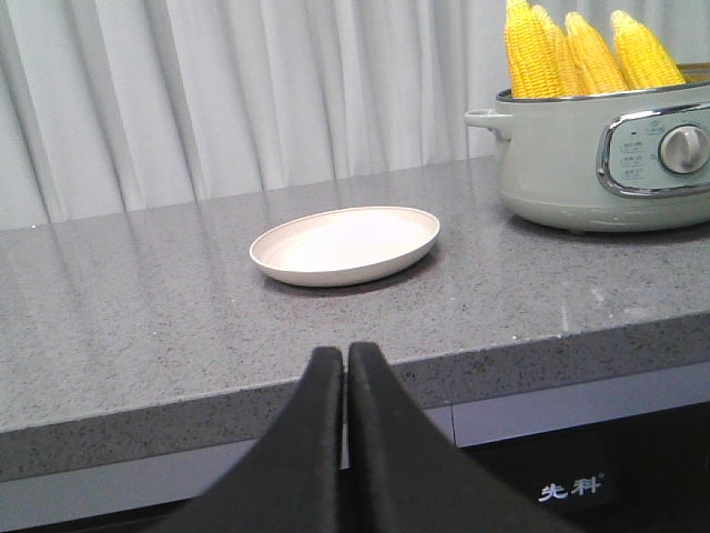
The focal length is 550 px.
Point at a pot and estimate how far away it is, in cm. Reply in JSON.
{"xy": [615, 161], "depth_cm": 47.7}
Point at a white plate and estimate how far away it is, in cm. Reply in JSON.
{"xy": [356, 244], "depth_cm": 60.4}
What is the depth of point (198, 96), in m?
0.93
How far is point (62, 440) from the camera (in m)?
0.38
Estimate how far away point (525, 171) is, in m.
0.55
